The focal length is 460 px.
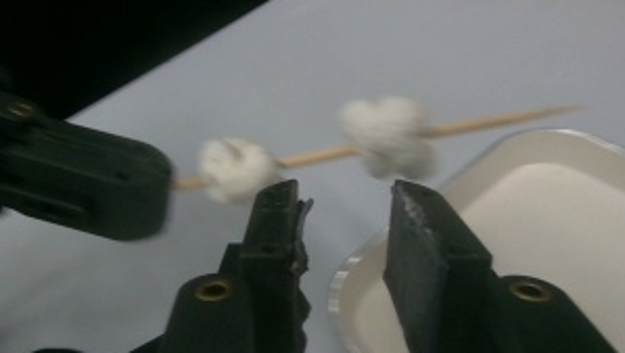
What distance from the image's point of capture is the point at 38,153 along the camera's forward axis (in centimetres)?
11.4

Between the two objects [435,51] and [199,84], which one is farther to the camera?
[199,84]

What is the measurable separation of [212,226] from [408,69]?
6.73 inches

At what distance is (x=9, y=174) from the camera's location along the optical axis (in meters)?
0.114

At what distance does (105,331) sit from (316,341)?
0.118 m

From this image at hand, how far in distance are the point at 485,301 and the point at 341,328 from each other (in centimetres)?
12.3

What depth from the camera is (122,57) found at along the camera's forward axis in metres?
0.658

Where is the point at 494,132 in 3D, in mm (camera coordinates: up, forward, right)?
(24, 258, 102)

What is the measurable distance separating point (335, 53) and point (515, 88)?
138 mm

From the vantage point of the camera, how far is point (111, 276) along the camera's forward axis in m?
0.262

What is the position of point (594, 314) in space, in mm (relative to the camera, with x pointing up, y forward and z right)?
(-54, 177, 110)

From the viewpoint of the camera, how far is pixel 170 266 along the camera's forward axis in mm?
254

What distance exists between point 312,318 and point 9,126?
0.144 m

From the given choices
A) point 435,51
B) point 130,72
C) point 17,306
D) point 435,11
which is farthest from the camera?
point 130,72

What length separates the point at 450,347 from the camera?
0.251 feet

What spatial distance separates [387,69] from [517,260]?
172mm

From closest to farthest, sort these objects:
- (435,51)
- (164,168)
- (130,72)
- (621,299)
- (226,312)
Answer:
(226,312), (164,168), (621,299), (435,51), (130,72)

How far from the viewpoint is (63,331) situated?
9.60 inches

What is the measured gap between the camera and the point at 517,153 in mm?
231

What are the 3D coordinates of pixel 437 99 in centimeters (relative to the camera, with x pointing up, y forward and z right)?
(4.8, 29.0, 7.9)

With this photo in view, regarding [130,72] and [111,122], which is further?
[130,72]

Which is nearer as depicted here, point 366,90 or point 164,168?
point 164,168

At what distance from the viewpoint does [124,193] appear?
0.376 ft
